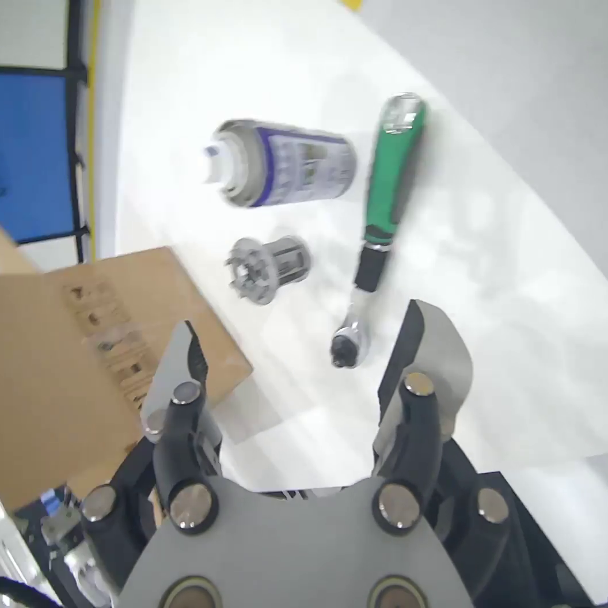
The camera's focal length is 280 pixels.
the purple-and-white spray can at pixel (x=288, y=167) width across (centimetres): 4.4
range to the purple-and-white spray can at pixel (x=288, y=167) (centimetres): 15.3
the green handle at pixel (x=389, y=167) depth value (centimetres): 17.0
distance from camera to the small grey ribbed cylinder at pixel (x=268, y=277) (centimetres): 22.6
